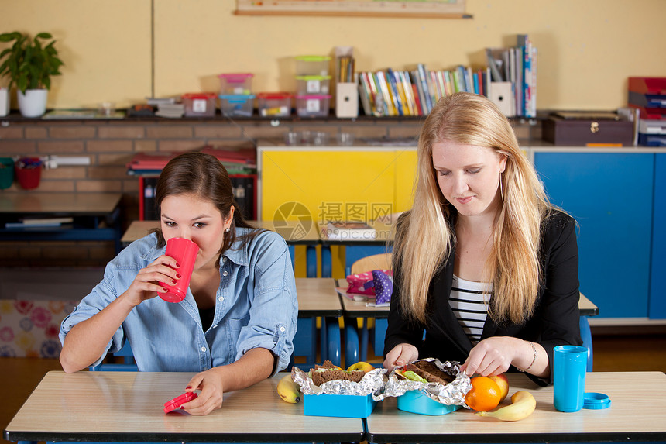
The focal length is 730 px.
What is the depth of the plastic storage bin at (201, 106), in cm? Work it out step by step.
Endpoints: (183, 103), (215, 103)
True size ≈ 18.8 cm
Size in pixels = 215 − 183 = 32 px
Distance from the camera = focal length × true size ÷ size in pixels = 730 × 18.8 ÷ 32 = 428.9 cm
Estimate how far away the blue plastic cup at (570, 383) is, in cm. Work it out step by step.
Endpoints: (570, 345), (569, 412)
True size ≈ 13.6 cm
Size in pixels = √((570 − 569)² + (412 − 345)²) = 67 px
Distance from the camera = focal length × true size ÷ size in pixels = 730 × 13.6 ÷ 67 = 148.2 cm
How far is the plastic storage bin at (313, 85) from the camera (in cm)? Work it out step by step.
Endpoints: (296, 84), (329, 84)
True size ≈ 19.3 cm
Size in pixels = 329 − 296 = 33 px
Distance from the camera = focal length × true size ÷ size in pixels = 730 × 19.3 ÷ 33 = 426.9 cm
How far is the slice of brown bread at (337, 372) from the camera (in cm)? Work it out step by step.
Endpoints: (309, 376), (364, 371)
True size ≈ 11.2 cm
Size in pixels = √((364 − 309)² + (376 − 371)²) = 55 px
Distance from the camera = focal length × true size ÷ size in pixels = 730 × 11.2 ÷ 55 = 148.7 cm
